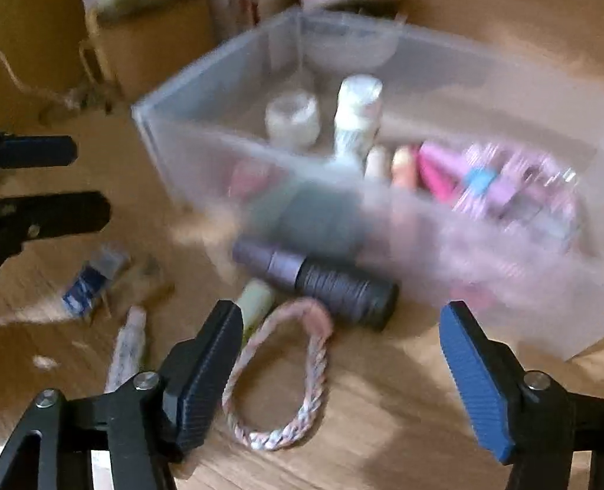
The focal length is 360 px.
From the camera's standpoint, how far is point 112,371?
0.153m

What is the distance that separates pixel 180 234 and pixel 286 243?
71 mm

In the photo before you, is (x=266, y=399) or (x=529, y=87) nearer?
(x=266, y=399)

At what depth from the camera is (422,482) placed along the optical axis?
125mm

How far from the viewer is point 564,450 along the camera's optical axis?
0.047m

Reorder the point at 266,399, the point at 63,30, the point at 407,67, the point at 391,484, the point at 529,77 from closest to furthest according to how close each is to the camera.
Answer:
the point at 391,484, the point at 266,399, the point at 529,77, the point at 407,67, the point at 63,30

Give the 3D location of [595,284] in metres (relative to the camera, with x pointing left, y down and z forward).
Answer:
(-0.104, 0.017, 0.099)

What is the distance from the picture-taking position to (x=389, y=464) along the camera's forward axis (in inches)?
5.19

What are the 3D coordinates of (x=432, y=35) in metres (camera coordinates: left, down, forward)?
(-0.086, -0.142, 0.206)

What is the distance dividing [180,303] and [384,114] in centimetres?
20.8

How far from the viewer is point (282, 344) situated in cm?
17.2

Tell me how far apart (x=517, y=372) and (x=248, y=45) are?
0.234 meters

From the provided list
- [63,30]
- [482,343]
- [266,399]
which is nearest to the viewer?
[482,343]

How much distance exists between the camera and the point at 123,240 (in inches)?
8.66

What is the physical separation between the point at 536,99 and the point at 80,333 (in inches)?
12.76

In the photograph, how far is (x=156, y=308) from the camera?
189mm

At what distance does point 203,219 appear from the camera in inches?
8.83

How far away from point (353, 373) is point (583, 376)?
4.81 inches

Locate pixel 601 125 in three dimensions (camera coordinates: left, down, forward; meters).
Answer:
(-0.201, -0.078, 0.173)

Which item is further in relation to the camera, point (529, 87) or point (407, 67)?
point (407, 67)

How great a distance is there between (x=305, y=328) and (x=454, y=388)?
0.077 m

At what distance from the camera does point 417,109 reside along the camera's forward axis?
25.5 centimetres

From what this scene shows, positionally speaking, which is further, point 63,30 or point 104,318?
point 63,30
